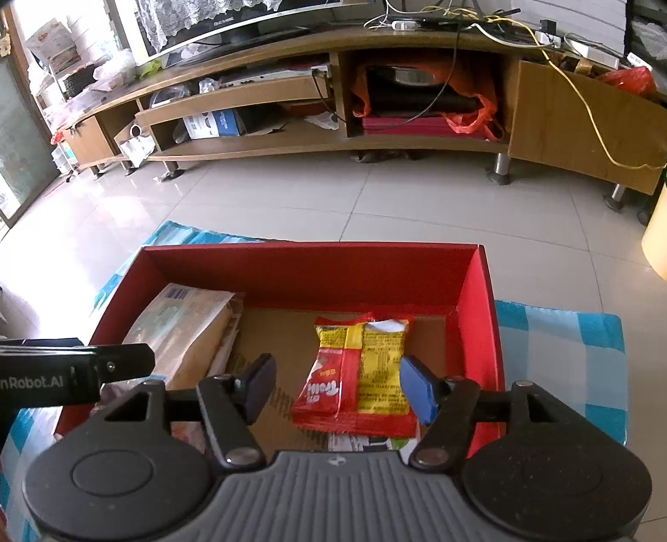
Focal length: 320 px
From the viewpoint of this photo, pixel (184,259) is 25.3 cm away.
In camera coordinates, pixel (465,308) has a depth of 21.9 cm.
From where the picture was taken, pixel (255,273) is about 25.0 cm away.
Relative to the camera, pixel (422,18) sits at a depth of 56.0 cm.
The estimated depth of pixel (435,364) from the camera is 21.8 cm.
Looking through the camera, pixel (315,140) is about 80.1 cm away.
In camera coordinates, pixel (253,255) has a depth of 23.7 cm.
